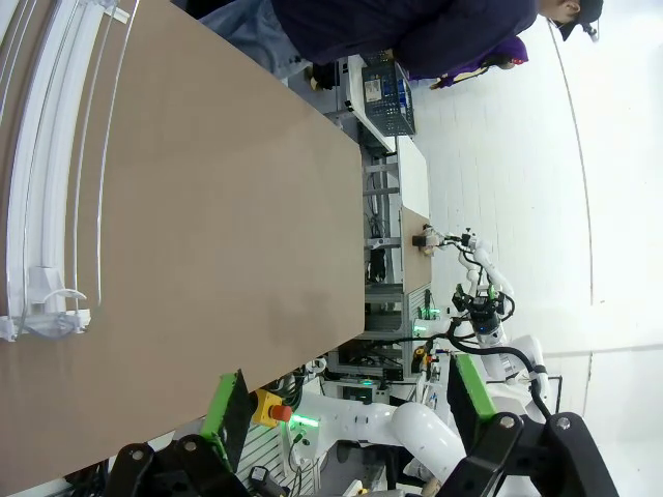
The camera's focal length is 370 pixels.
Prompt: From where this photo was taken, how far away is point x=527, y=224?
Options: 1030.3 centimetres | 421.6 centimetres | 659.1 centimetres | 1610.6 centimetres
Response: 421.6 centimetres

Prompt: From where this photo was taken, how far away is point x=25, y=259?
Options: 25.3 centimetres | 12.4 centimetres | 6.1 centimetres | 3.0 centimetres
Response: 25.3 centimetres

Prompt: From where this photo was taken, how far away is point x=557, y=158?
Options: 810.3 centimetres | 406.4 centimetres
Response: 406.4 centimetres

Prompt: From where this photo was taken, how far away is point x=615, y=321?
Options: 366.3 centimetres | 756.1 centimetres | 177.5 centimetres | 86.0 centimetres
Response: 366.3 centimetres

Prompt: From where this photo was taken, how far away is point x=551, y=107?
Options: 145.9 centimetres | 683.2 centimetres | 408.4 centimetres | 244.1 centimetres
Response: 408.4 centimetres

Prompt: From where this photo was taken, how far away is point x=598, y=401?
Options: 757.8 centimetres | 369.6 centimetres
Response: 369.6 centimetres

